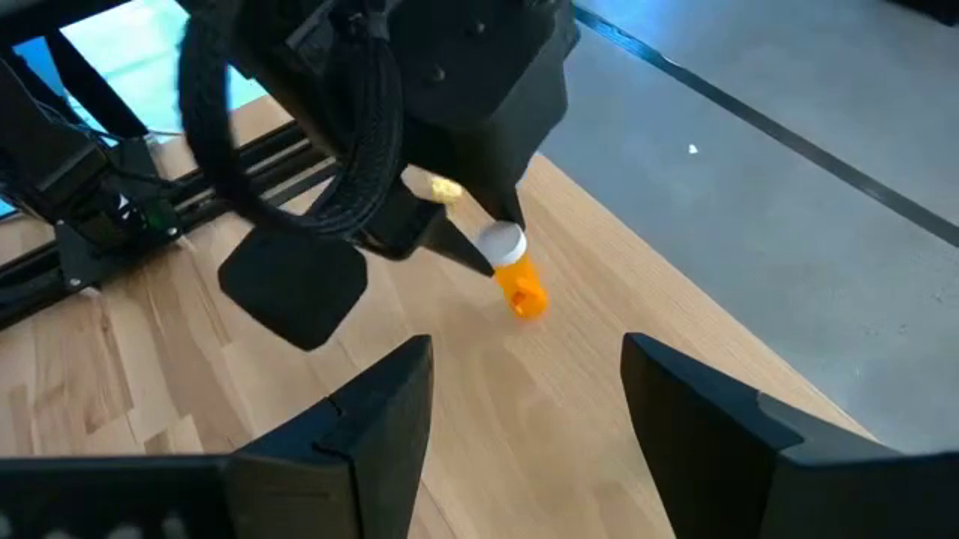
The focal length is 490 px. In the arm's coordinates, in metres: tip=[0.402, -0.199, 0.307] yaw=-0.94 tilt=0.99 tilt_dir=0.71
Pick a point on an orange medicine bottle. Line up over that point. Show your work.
Orange medicine bottle: pixel (528, 292)
Spot straight below the gripper: (548, 498)
Offset right in the image ≈ -0.005 m
Offset up in the image ≈ 0.105 m
Image right, in the arm's axes = (cos(yaw), sin(yaw)) = (cos(-0.94), sin(-0.94)) = (0.590, -0.808)
Image up, in the arm's axes = (-sin(yaw), cos(yaw)) = (0.808, 0.590)
Move = offset right * image right + offset up * image up = -0.005 * (0.590, -0.808) + 0.105 * (0.808, 0.590) = (0.082, 0.066) m
Goal = tip + move = (0.402, -0.199) + (0.082, 0.066) = (0.484, -0.133) m
Length of the move = sqrt(0.082^2 + 0.066^2) = 0.105 m
Lined up to begin with (within 0.02 m)? 0.105 >= 0.02, so no
